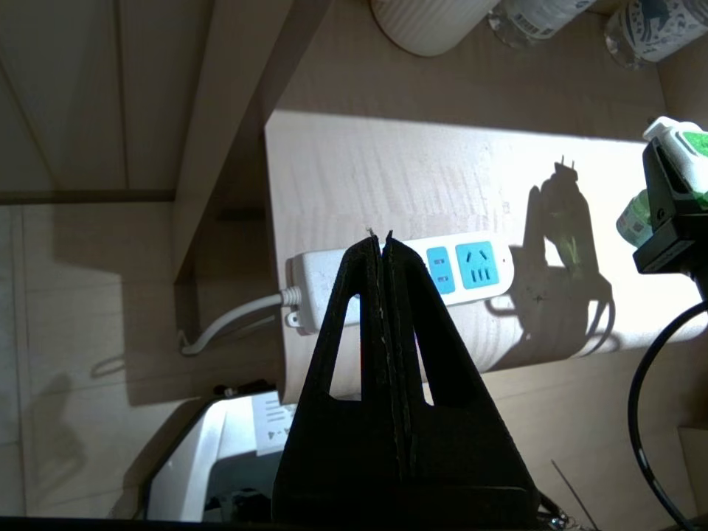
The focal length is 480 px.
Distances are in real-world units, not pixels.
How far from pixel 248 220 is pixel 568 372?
101.4cm

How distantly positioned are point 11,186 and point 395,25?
845mm

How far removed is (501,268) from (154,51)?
477mm

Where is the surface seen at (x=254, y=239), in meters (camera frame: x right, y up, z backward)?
(-0.232, 0.062, -1.110)

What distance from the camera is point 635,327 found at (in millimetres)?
474

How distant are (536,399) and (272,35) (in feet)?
4.373

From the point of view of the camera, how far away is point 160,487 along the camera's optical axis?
2.418ft

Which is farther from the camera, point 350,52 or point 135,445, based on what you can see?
point 135,445

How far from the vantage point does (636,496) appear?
1463 millimetres

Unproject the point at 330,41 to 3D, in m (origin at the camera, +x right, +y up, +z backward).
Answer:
(-0.019, 0.177, -0.380)

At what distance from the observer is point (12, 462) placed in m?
0.871

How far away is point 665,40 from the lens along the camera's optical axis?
486 millimetres

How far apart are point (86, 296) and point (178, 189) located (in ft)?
0.974

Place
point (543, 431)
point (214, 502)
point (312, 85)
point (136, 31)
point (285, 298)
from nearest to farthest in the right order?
1. point (285, 298)
2. point (312, 85)
3. point (136, 31)
4. point (214, 502)
5. point (543, 431)

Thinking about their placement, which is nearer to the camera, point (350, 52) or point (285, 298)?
point (285, 298)

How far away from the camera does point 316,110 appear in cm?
36.4

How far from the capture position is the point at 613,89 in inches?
20.44

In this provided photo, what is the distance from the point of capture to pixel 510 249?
1.385ft

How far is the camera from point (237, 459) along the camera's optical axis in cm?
78.4

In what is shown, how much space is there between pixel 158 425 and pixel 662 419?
1517 mm

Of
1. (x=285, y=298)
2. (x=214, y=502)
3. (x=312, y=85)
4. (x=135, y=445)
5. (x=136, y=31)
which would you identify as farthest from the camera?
(x=135, y=445)

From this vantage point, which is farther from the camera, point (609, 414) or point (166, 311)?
point (609, 414)

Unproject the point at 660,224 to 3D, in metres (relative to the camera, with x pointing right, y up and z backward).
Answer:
(0.199, 0.027, -0.317)
